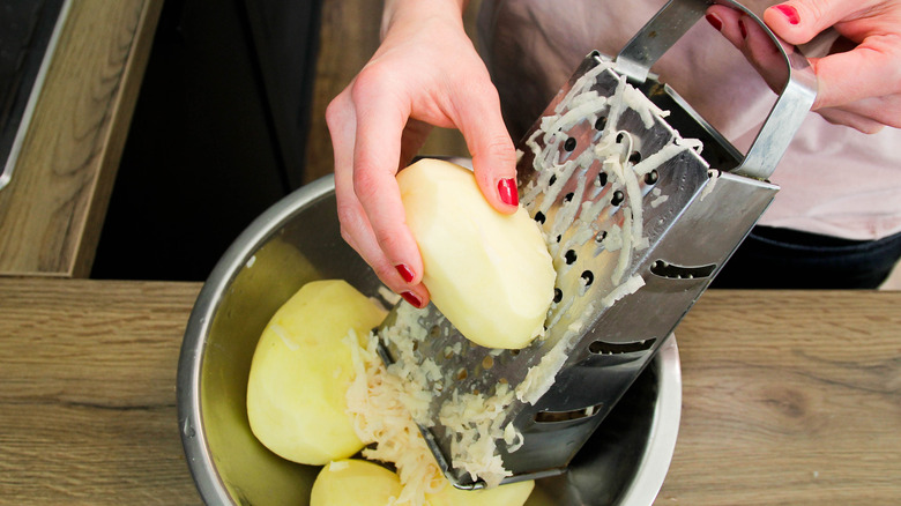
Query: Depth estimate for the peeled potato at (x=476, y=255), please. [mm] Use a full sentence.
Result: Along the camera's viewing axis, the peeled potato at (x=476, y=255) is 336 millimeters out.
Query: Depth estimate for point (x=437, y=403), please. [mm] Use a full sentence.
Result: Along the camera's viewing axis, point (x=437, y=403) is 402 millimeters out.
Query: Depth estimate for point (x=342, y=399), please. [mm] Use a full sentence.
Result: Along the camera's viewing axis, point (x=342, y=399) is 424 millimeters out.
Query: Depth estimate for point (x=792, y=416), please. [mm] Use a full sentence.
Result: Along the camera's viewing axis, point (x=792, y=416) is 466 millimeters out.
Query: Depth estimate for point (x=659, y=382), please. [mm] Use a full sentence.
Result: Along the camera's viewing axis, point (x=659, y=382) is 400 millimeters out.
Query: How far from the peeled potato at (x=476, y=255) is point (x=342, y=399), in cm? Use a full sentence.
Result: Taking depth into account, point (x=342, y=399) and the peeled potato at (x=476, y=255) are 13.9 centimeters apart.
